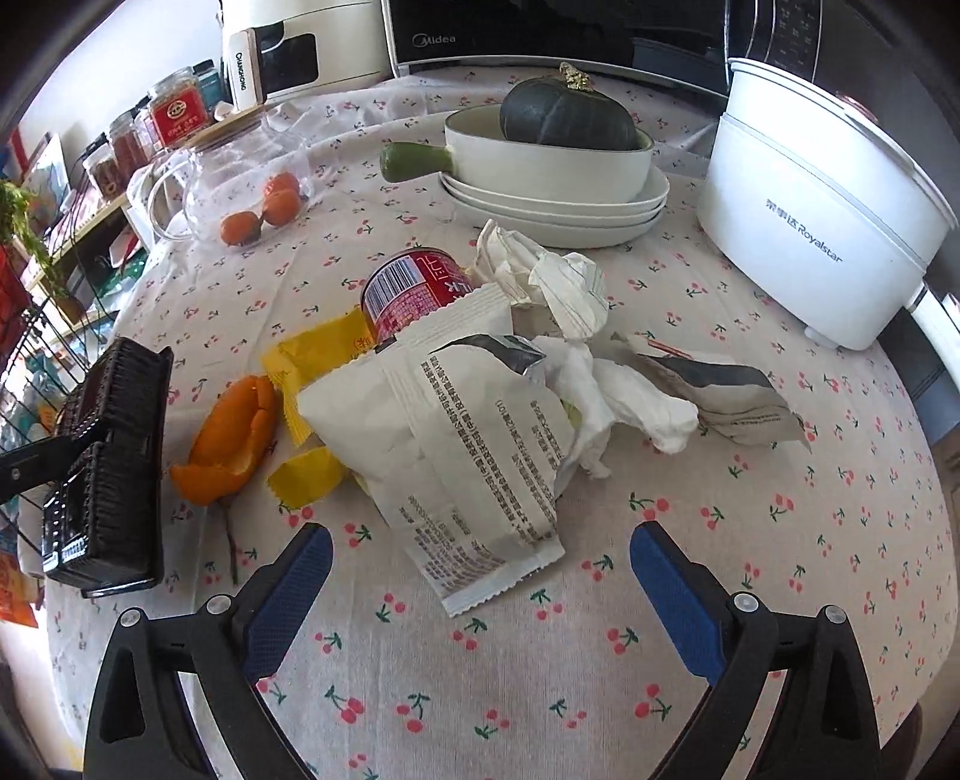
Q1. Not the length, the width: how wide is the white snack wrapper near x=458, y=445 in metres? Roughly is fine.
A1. 0.07

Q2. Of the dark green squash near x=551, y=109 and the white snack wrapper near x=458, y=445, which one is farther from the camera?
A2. dark green squash

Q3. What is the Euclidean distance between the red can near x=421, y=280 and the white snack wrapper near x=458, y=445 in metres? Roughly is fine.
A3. 0.07

